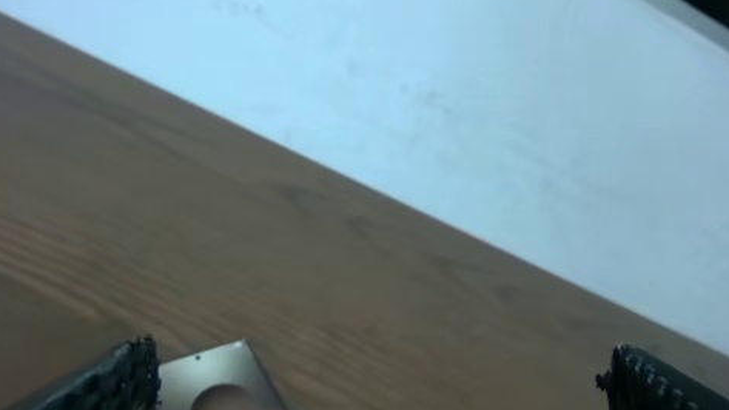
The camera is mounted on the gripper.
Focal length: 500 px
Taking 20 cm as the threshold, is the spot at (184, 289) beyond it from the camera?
yes

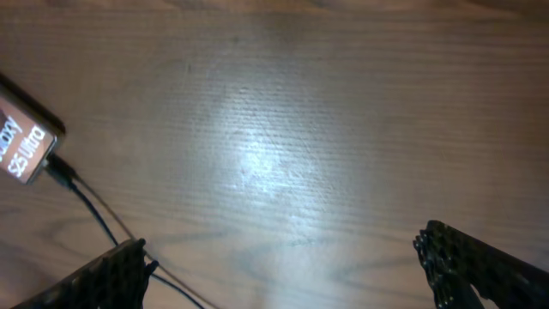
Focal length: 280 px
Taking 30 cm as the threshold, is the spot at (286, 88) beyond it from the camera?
no

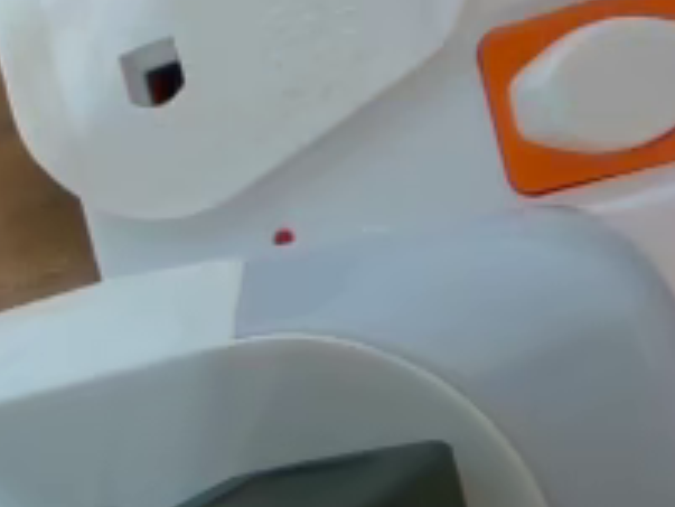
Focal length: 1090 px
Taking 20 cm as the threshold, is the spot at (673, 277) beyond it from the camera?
no

